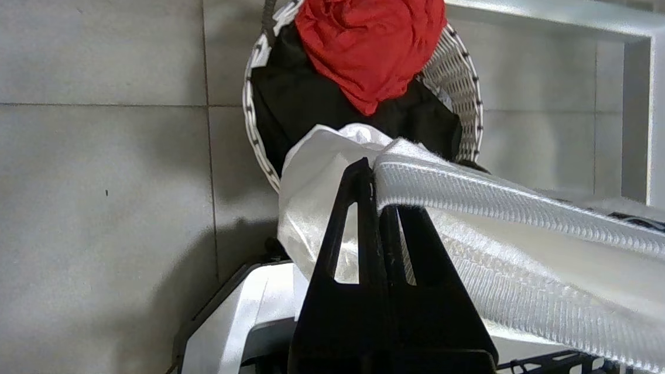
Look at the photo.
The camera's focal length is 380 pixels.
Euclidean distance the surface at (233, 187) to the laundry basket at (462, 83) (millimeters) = 479
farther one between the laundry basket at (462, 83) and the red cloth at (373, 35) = laundry basket
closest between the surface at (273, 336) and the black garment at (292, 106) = black garment at (292, 106)
